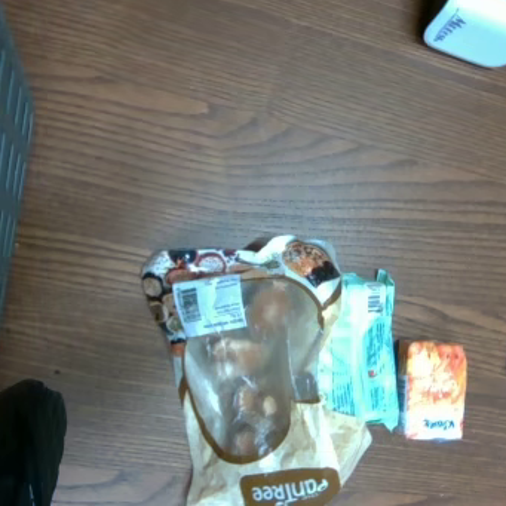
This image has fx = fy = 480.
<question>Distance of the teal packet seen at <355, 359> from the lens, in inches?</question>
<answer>14.8 inches</answer>
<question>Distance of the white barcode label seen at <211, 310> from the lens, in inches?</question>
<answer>13.3 inches</answer>
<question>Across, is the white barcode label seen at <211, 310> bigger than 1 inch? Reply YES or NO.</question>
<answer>YES</answer>
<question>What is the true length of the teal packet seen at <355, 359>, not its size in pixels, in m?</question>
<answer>0.107 meters</answer>
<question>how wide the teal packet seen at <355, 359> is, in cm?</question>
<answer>5.6 centimeters</answer>
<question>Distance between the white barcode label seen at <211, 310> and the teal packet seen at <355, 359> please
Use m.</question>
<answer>0.120 meters</answer>
